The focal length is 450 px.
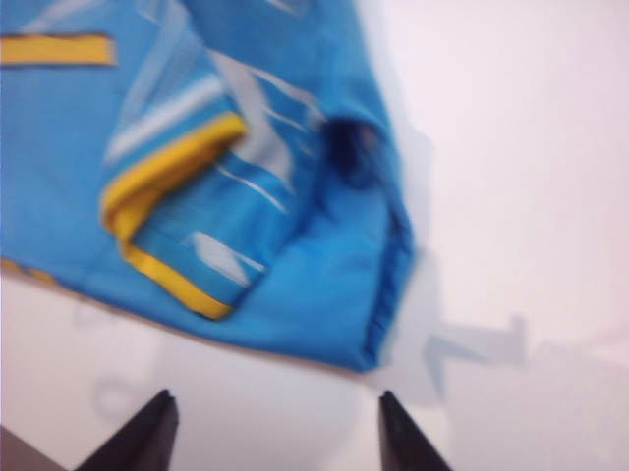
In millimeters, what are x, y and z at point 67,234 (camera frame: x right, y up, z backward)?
(-145, 0, -258)

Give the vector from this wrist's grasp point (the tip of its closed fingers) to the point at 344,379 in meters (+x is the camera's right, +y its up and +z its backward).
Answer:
(0.020, -0.031, -0.114)

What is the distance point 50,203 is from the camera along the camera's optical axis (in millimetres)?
265

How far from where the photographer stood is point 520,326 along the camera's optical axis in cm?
18.8

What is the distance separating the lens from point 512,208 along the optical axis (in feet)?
0.63

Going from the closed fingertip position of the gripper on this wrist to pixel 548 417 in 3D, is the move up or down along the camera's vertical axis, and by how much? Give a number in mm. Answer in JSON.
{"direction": "down", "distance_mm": 38}

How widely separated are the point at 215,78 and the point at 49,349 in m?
0.18

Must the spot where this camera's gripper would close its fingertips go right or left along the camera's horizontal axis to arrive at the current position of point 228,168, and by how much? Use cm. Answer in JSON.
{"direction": "left", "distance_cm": 3.8}

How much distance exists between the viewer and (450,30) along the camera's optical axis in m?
0.21

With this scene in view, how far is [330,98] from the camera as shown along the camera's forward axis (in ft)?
0.62

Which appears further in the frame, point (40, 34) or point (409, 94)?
point (40, 34)

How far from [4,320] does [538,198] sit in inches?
12.01

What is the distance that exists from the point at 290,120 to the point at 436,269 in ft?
0.33

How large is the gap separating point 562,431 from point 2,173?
1.091ft

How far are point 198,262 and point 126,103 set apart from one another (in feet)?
0.34

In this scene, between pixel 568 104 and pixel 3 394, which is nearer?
pixel 568 104

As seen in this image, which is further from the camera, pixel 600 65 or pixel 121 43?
pixel 121 43

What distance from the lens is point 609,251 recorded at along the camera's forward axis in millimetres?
180

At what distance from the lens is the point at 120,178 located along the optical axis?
0.24m

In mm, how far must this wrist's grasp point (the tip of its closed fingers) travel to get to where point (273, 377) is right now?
130

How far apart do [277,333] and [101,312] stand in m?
0.11

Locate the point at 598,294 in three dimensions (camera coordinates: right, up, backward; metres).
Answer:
(0.112, -0.024, -0.180)

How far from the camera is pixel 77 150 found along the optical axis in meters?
0.26

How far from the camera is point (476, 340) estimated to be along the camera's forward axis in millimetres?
193

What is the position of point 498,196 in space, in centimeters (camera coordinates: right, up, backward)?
(7.7, 1.6, -19.4)
